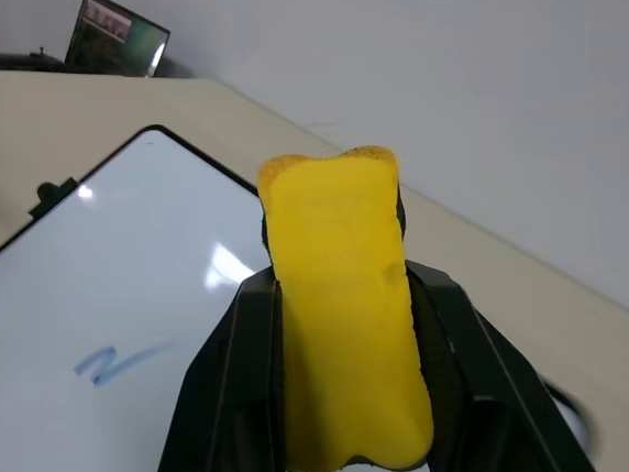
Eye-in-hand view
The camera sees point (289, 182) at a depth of 93 mm.
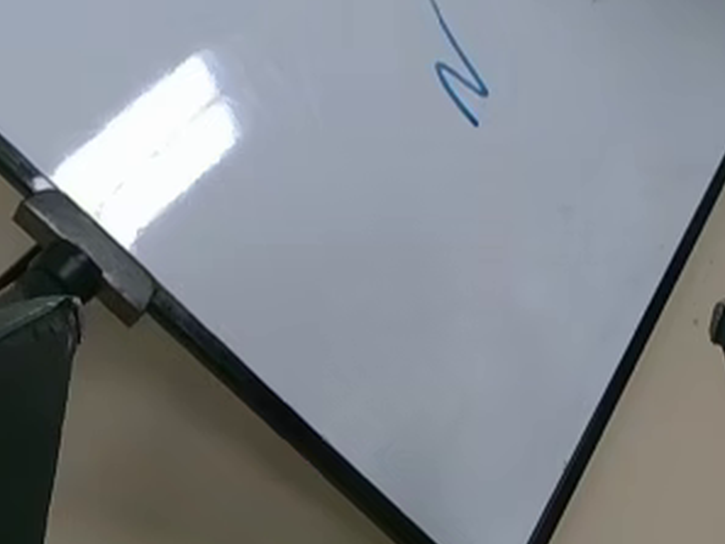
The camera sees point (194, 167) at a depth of 218 mm.
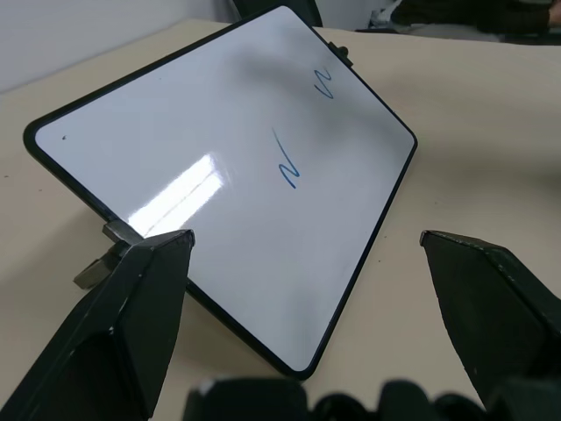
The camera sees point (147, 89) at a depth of 218 mm.
